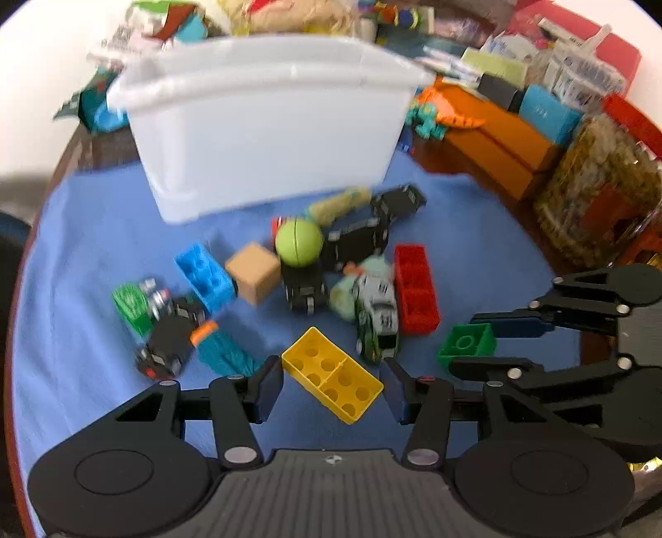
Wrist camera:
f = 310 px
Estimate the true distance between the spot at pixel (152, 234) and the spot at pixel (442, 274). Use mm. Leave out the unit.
265

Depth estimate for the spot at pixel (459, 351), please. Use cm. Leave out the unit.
18.2

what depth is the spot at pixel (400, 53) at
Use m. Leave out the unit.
0.518

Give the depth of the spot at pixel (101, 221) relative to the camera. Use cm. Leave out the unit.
25.0

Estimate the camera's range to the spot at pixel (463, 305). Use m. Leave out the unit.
0.242

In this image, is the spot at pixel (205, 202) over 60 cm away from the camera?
No.

